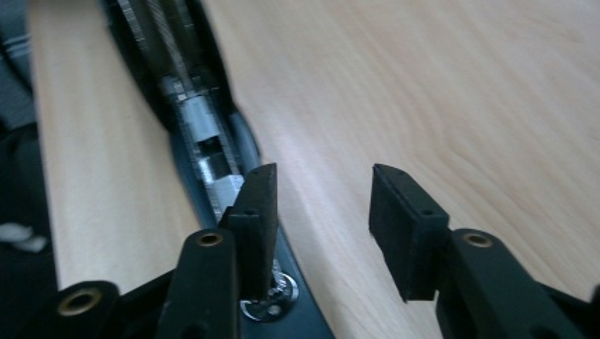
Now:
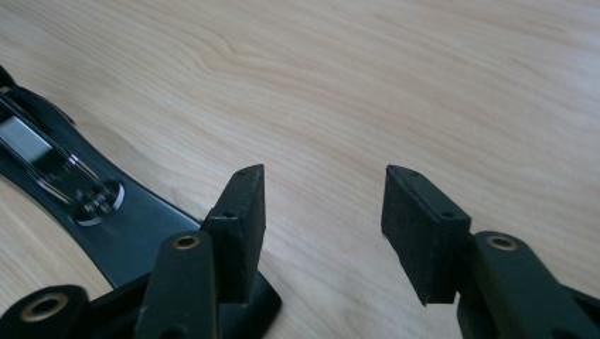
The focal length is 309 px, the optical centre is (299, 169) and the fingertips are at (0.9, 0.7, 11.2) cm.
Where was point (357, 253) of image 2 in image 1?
out of view
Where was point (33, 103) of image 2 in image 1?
[239, 129]
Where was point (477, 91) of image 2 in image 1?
out of view
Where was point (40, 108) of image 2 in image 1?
[243, 135]
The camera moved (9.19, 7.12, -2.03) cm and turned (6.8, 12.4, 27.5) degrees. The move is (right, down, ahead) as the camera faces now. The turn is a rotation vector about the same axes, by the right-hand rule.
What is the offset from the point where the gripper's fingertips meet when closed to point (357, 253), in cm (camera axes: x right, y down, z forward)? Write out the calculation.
Match in image 1: out of view, so can't triangulate
Estimated depth ≈ 15.8 cm
Right of the camera = (x - centre x) · depth / focal length = (357 - 299) · 15.8 / 309 = 3.0 cm
Down from the camera = (y - centre y) · depth / focal length = (253 - 169) · 15.8 / 309 = 4.3 cm
From the fingertips = (right, down, depth) - fingertips = (3.0, 4.3, 15.8) - (0.9, 0.7, 11.2) = (2.1, 3.6, 4.6) cm
Is that point where the fingertips would close? no
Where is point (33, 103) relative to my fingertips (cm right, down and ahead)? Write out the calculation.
Match in image 1: (239, 129)
Lens distortion: small
Without the rotation = (239, 129) rotated by (-6.8, -12.4, -27.5) degrees = (164, 214)
Shift in x = 164 - 33 = 131 px
Pixels from centre = 164 - 299 = -135 px
Depth = (focal length · move right - pixels from centre · move ahead) / shift = (309 · 9.19 - (-135) · (-2.03)) / 131 = (2839.71 - 274.05) / 131 = 2565.66 / 131 = 19.6 cm
Right of the camera ≈ -17.1 cm
Down from the camera ≈ -4.2 cm
From the fingertips = (right, down, depth) - fingertips = (-17.1, -4.2, 19.6) - (0.9, 0.7, 11.2) = (-18.0, -4.9, 8.4) cm
Is that point where the fingertips would close? no
